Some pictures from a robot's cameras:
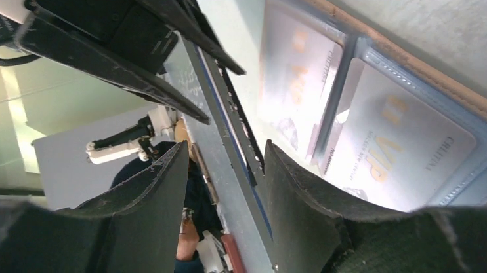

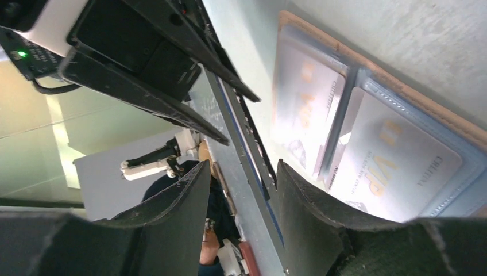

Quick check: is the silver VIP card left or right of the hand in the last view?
right

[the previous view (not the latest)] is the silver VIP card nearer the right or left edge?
right

